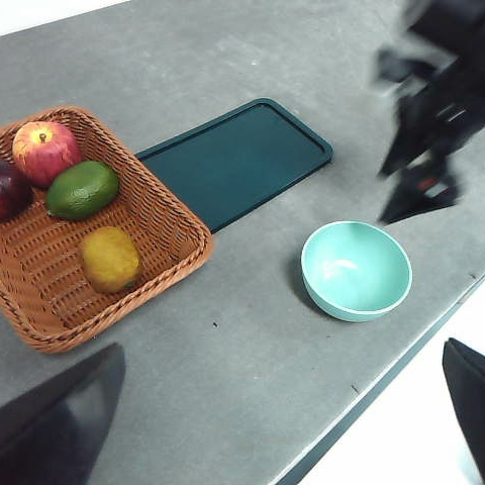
If this photo were flipped top-to-bottom, on which side of centre would the wicker basket seen at (25, 293) be: right or left? Return JSON.
=> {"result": "left"}
To measure how far the glossy green fruit seen at (82, 188) is from the gripper, holding the tape's zero end at the gripper, which way would the tape run as seen from the camera, right or left? Return JSON.
=> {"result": "left"}
